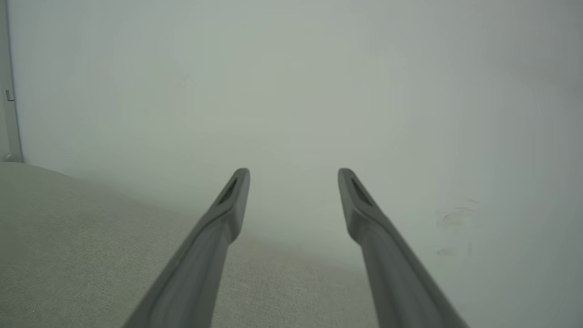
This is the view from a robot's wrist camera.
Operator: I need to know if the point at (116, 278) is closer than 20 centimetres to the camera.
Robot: No.
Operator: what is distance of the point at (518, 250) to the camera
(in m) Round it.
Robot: It's about 0.51 metres away.
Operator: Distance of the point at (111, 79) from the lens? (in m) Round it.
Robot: Looks like 0.64 metres.
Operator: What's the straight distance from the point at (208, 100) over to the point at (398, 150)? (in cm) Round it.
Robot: Best guess: 49 centimetres.
